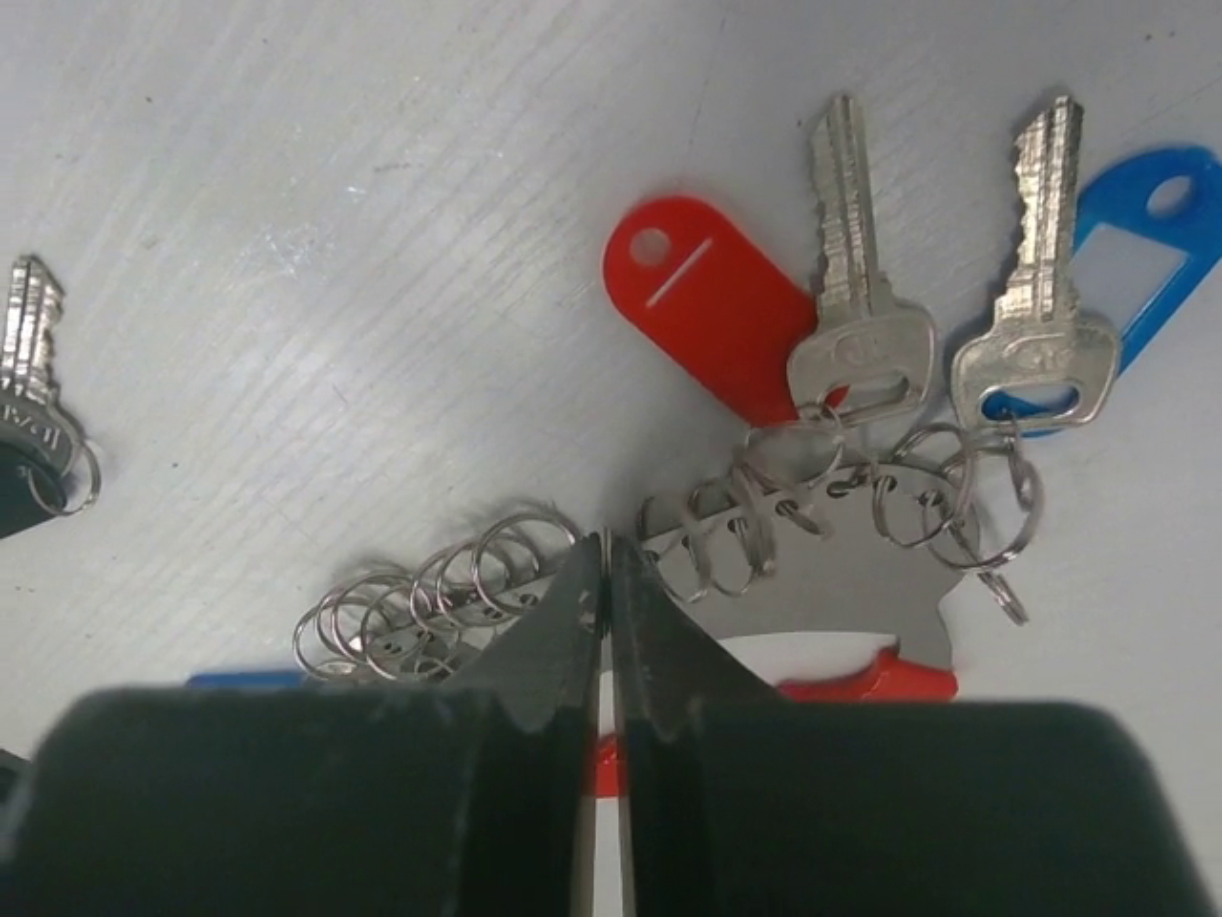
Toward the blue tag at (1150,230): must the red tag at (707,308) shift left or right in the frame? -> right
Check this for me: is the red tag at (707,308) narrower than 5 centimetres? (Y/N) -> Y
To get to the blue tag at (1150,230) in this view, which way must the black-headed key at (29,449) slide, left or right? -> right
